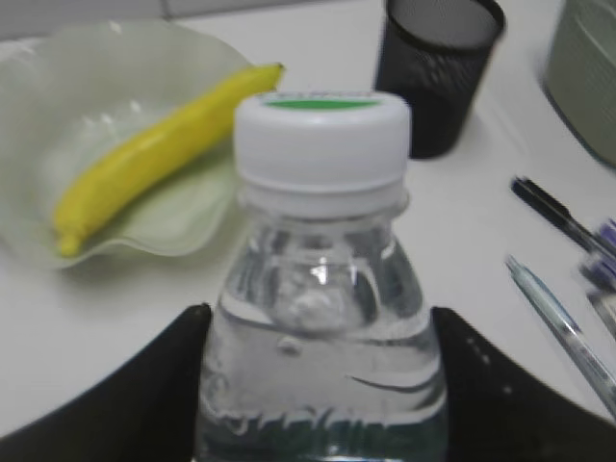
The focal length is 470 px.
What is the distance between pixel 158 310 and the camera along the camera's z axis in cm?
28.7

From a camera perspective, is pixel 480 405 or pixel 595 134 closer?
pixel 480 405

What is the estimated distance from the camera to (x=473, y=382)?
8.9cm

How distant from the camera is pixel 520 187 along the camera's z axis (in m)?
0.34

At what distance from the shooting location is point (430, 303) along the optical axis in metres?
0.30

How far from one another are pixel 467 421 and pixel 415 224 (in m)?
0.24

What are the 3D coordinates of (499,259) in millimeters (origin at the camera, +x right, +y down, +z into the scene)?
(127, 31, 316)

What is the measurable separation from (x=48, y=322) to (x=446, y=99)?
281mm

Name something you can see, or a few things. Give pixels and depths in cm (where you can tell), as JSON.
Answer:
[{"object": "water bottle", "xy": [323, 290]}, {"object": "plate", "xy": [58, 107]}, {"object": "banana", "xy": [154, 154], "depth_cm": 27.3}]

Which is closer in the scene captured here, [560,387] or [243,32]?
[560,387]

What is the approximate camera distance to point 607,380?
27.1 cm

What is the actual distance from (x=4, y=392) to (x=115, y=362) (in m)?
0.06

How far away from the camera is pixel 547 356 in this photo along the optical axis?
28.3cm

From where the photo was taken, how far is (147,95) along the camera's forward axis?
1.102ft

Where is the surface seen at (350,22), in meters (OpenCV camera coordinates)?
(0.039, -0.174, 0.436)

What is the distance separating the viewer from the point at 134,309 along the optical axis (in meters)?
0.29

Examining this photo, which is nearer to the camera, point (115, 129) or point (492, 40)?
point (492, 40)

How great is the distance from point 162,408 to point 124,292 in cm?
22.5
